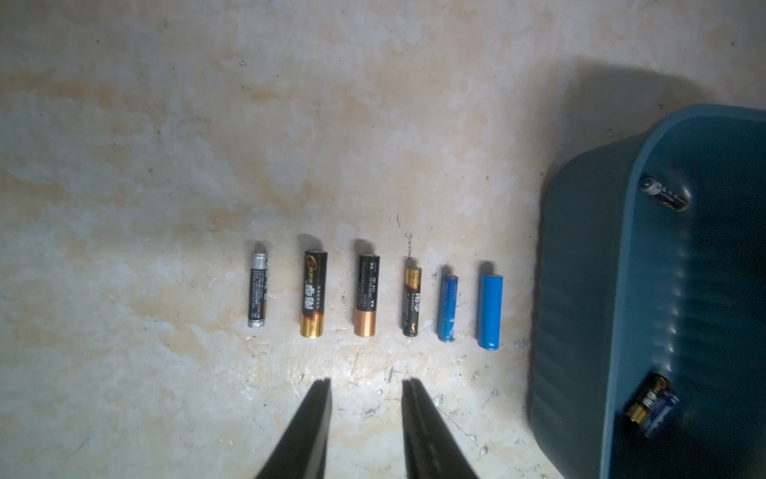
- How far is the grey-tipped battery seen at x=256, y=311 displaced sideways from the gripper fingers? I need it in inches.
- To line the gripper up with the grey-tipped battery seen at x=256, y=311, it needs to move 3 inches to the left.
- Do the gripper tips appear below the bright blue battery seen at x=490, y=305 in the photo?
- Yes.
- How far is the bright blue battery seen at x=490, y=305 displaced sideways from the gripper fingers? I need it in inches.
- To line the gripper up with the bright blue battery seen at x=490, y=305, it needs to move 3 inches to the right.
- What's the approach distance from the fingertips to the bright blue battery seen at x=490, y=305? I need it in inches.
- Only counting the approach direction, the bright blue battery seen at x=490, y=305 is forward of the fingertip plane by 3 inches.
